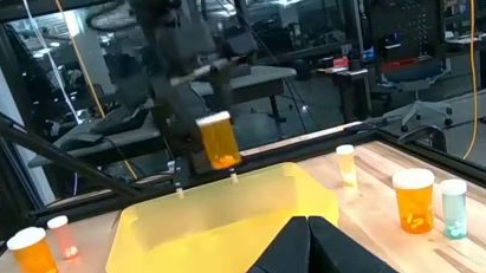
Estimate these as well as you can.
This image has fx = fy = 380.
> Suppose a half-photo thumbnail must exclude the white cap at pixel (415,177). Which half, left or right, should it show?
left
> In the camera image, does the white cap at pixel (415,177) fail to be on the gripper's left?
yes
